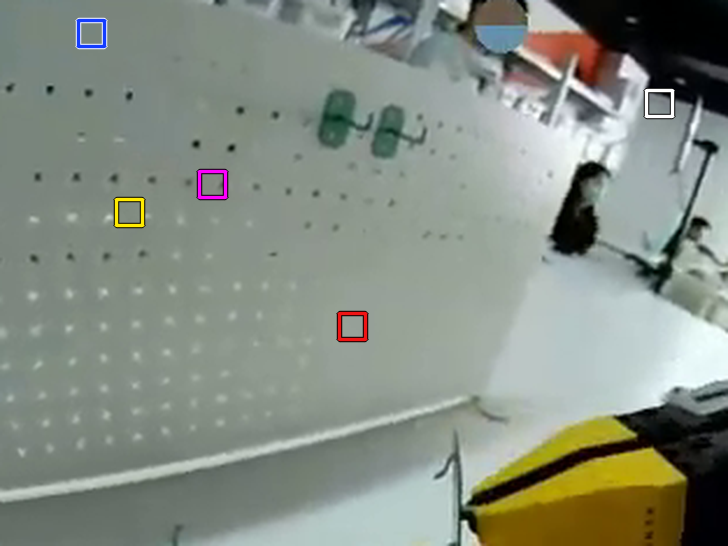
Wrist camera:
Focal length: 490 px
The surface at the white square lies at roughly 462.1 cm from the camera.
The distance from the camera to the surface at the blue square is 23.2 cm.
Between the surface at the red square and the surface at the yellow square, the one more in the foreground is the surface at the yellow square.
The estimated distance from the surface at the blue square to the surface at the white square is 585.3 cm.
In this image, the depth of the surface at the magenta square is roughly 32.5 cm.
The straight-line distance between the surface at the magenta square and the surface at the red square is 19.9 cm.
